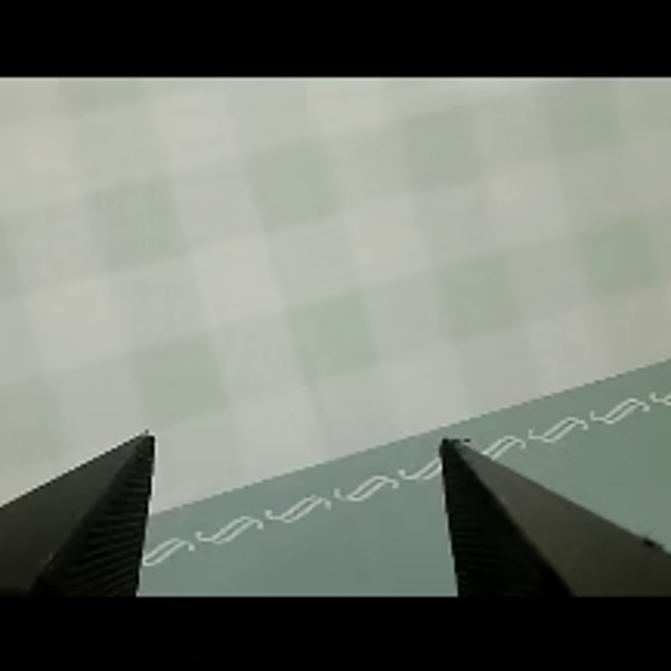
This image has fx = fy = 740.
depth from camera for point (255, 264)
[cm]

Roughly 36.1 centimetres.

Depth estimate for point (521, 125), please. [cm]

Roughly 38.6 centimetres.

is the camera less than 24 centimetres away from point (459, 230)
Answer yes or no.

No.

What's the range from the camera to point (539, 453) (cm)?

Roughly 38.2 centimetres.

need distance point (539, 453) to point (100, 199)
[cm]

Roughly 25.1 centimetres.

